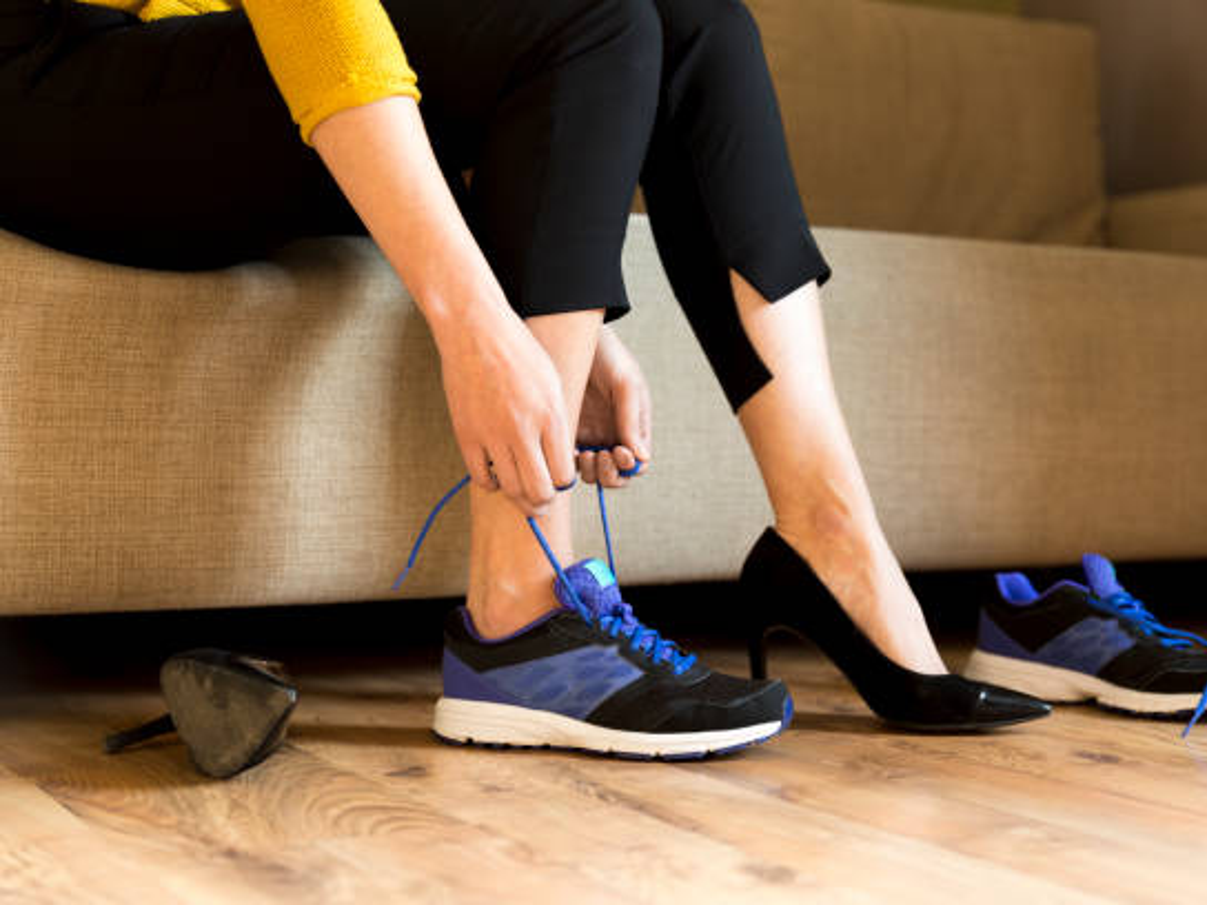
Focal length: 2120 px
est. length of the white rubber sole at pixel [580, 735]	0.24 m
est. length of the sneaker on floor at pixel [597, 684]	0.25 m
est. length of the black high heel shoe at pixel [859, 655]	0.24 m
real distance the black high heel shoe at pixel [859, 655] to the white rubber sole at pixel [580, 735]	0.23 m
